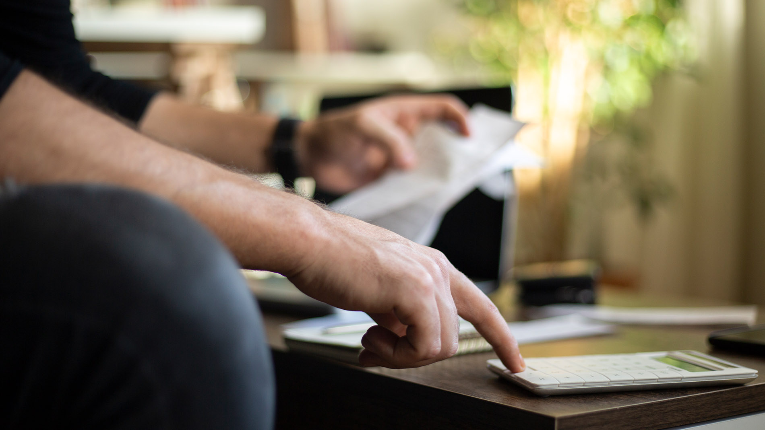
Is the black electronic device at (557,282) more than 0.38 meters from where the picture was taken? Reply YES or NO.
YES
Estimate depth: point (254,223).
48.1 centimeters
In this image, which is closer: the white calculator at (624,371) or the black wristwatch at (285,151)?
the white calculator
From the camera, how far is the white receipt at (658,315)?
75.5 centimeters
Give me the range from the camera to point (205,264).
39.6 centimeters
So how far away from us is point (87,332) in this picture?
38.1 centimeters
